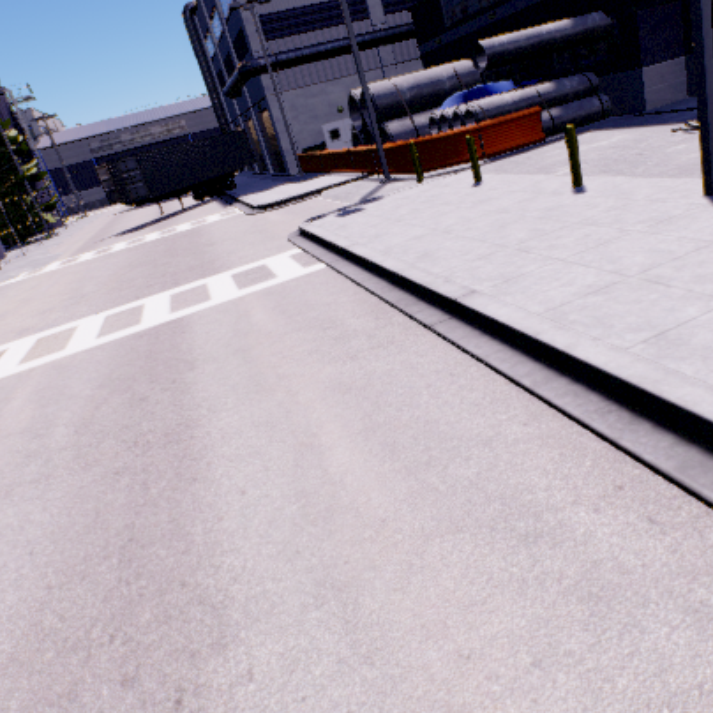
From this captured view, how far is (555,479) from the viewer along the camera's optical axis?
3.94 metres

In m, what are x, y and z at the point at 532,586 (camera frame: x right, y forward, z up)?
(0.99, 3.22, -1.28)

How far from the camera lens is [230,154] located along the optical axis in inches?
1474

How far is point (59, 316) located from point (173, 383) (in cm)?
808

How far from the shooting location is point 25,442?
7325mm

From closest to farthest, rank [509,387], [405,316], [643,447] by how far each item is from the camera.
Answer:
[643,447] < [509,387] < [405,316]

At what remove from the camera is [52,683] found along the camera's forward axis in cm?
368

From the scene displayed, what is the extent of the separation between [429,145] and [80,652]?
1834cm

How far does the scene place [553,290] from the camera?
631 centimetres

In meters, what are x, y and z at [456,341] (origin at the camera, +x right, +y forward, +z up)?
(1.13, 6.28, 0.19)

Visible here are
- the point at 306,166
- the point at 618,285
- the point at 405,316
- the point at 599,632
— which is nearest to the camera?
the point at 599,632

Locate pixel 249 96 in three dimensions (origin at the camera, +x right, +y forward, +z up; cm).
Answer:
(-785, 4097, 1941)

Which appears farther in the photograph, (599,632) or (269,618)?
(269,618)

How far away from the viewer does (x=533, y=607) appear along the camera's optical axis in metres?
3.10

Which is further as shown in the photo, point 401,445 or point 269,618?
point 401,445

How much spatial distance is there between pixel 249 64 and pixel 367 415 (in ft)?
109

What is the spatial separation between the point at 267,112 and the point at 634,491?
40.4 meters

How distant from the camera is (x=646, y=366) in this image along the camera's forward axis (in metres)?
4.32

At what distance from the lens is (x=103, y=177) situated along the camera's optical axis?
3087cm

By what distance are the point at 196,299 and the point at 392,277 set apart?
4.89 meters

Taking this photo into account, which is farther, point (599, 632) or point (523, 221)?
point (523, 221)

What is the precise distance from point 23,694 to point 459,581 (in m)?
2.68

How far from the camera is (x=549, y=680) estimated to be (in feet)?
8.99
